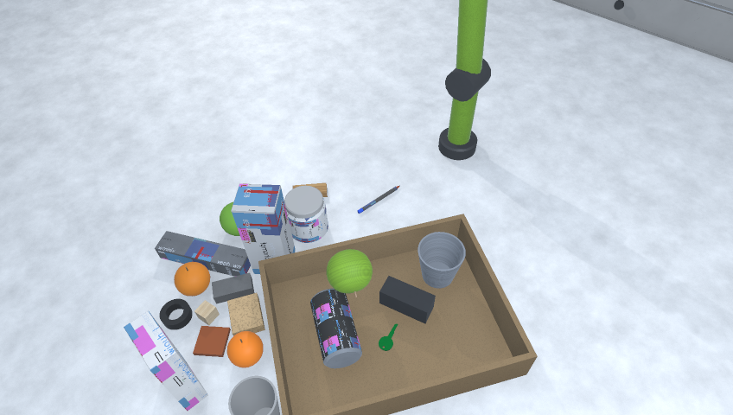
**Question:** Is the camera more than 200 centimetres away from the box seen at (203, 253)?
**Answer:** No.

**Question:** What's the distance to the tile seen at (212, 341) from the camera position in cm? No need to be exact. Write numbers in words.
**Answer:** Eighty-seven centimetres.

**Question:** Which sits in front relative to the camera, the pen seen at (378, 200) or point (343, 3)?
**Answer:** The pen seen at (378, 200).

